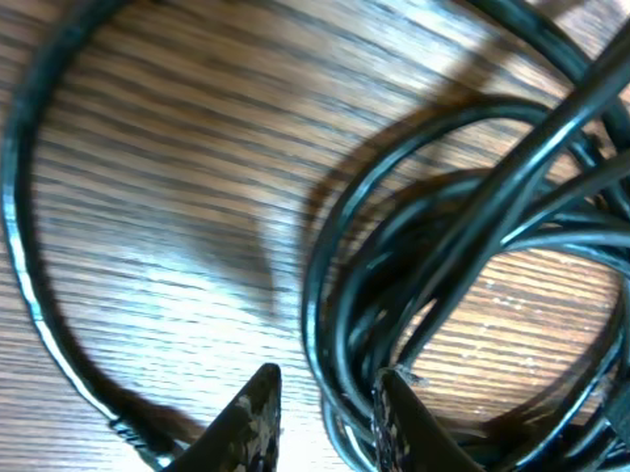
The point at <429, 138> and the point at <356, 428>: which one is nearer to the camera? the point at <429, 138>
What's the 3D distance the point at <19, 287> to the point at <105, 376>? about 31 mm
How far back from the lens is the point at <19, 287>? about 92 mm
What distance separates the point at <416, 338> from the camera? about 105 mm
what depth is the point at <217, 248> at about 93 mm
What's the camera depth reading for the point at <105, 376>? about 109 mm
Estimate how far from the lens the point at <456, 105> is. about 83 mm
